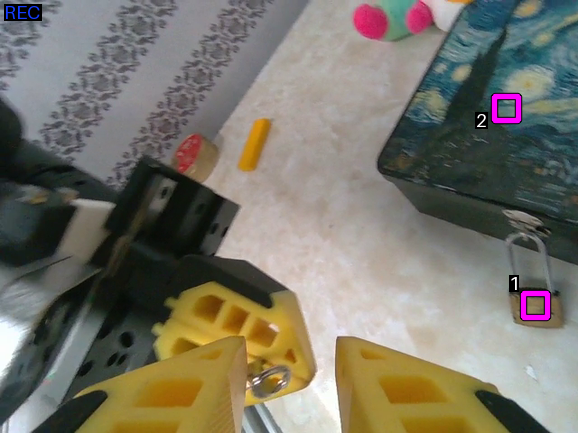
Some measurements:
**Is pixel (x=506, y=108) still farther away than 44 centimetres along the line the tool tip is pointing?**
no

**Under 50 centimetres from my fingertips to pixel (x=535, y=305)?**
yes

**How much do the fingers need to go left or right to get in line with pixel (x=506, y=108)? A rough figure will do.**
15 centimetres to the right

